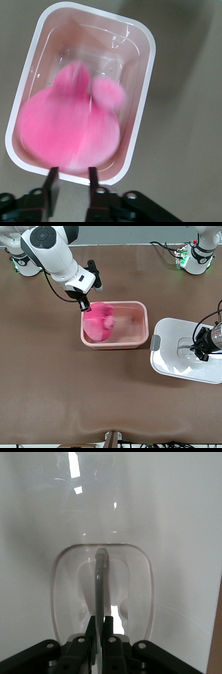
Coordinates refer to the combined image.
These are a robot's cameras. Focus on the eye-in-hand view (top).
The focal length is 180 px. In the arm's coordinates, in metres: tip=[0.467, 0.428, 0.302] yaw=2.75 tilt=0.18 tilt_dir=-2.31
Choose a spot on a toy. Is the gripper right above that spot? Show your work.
Toy: at (70, 134)
Where the gripper would land: (73, 153)
Offset right in the picture ≈ -0.004 m
Offset up in the picture ≈ 0.031 m
Picture right, in the arm's axes = (cos(yaw), sin(yaw)) = (cos(2.75), sin(2.75)) = (-0.924, 0.382)
Picture up, in the arm's axes = (-sin(yaw), cos(yaw)) = (-0.382, -0.924)
Move = offset right × picture right + offset up × picture up = -0.004 × (-0.924, 0.382) + 0.031 × (-0.382, -0.924) = (-0.008, -0.030) m
New position = tip + move = (0.467, 0.428) + (-0.008, -0.030) = (0.459, 0.398) m
Length of the move = √((-0.008)² + (-0.030)²) = 0.031 m
Lined up (within 0.02 m)? 0.031 ≥ 0.02, so no
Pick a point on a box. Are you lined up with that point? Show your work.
Box: at (140, 106)
Where the gripper would land: (73, 153)
Offset right in the picture ≈ 0.128 m
Offset up in the picture ≈ 0.077 m
Picture right, in the arm's axes = (cos(yaw), sin(yaw)) = (cos(2.75), sin(2.75)) = (-0.924, 0.382)
Picture up, in the arm's axes = (-sin(yaw), cos(yaw)) = (-0.382, -0.924)
Move = offset right × picture right + offset up × picture up = 0.128 × (-0.924, 0.382) + 0.077 × (-0.382, -0.924) = (-0.148, -0.022) m
New position = tip + move = (0.467, 0.428) + (-0.148, -0.022) = (0.319, 0.406) m
Length of the move = √((-0.148)² + (-0.022)²) = 0.150 m
Lined up (within 0.02 m)? 0.150 ≥ 0.02, so no
